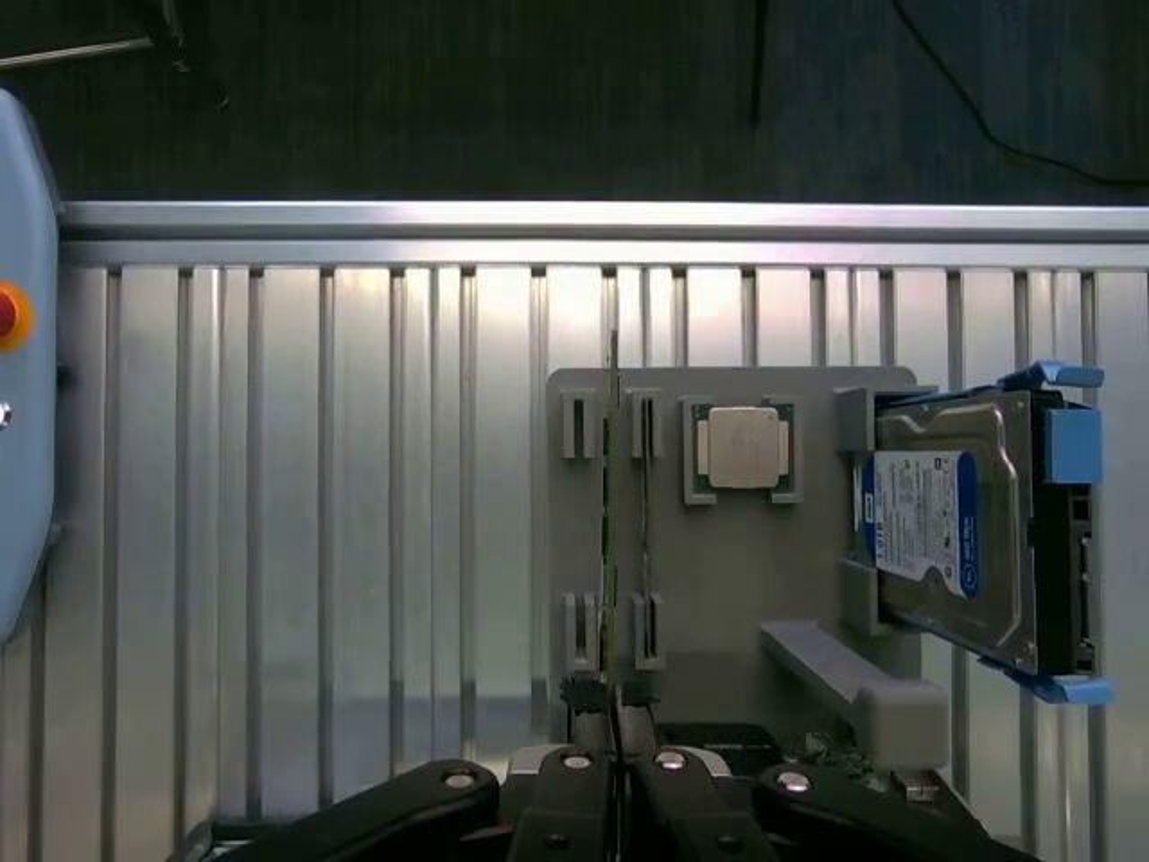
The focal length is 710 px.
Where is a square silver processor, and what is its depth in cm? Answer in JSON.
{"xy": [744, 435], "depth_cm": 37.8}
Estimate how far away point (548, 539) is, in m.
0.391
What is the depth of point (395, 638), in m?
0.392
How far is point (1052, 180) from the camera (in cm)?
130.2
